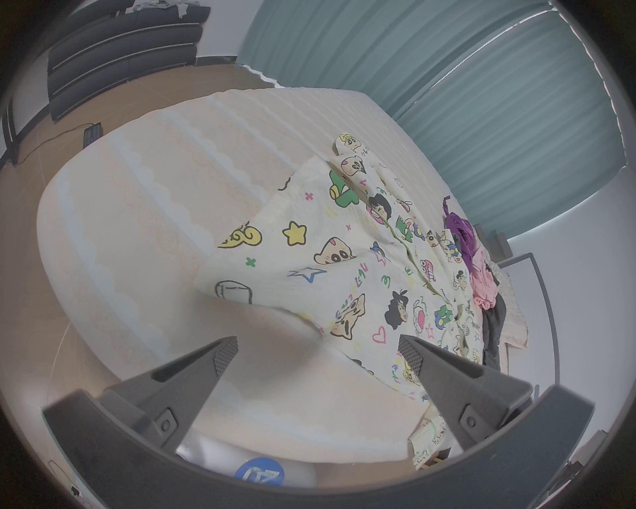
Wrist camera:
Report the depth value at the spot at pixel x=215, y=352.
6.8 cm
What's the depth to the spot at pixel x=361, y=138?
39.1 cm
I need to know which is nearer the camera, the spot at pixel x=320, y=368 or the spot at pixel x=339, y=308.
The spot at pixel x=320, y=368
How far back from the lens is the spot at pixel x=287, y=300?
13.0 cm
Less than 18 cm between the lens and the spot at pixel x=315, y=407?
Yes
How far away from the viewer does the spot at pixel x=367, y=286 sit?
18.4 cm
